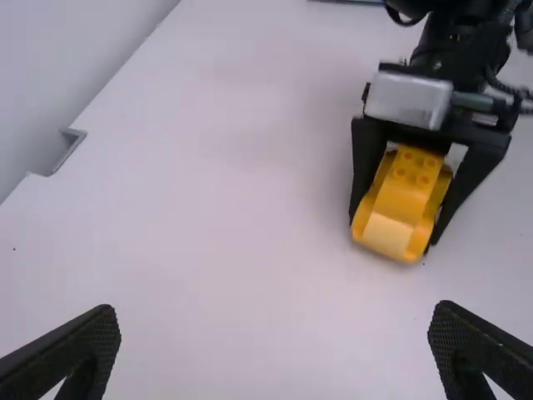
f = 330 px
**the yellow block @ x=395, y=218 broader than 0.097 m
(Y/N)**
N

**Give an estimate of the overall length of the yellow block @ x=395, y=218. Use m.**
0.081 m

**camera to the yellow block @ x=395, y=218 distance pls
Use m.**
0.232 m

